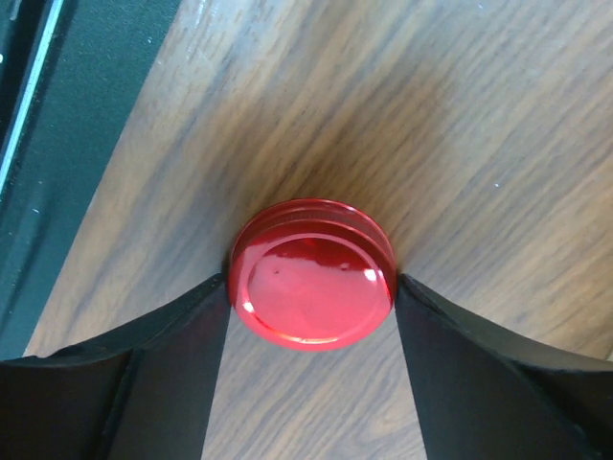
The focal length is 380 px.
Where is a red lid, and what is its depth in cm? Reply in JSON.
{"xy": [311, 280], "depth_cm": 13.3}
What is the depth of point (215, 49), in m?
0.11
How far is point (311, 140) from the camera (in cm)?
12.4
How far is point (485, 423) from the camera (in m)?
0.07
